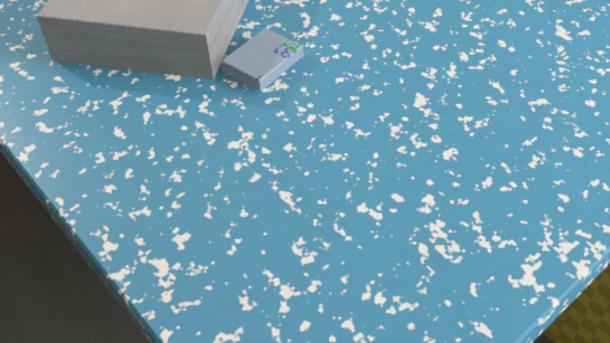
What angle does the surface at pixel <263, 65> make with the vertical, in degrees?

89

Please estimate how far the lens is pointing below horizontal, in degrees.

49

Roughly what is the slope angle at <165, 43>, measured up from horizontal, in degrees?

90

